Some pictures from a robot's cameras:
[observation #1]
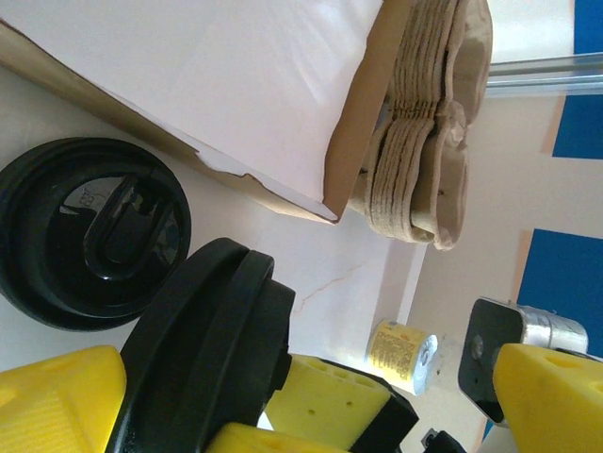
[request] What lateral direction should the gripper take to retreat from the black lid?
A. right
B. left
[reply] A
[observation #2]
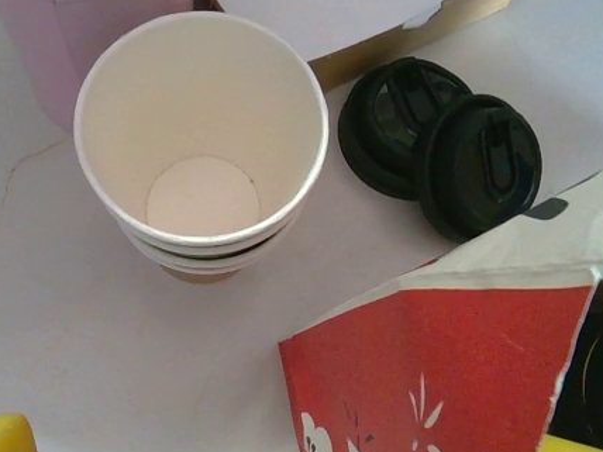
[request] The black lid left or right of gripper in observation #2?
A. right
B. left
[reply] A
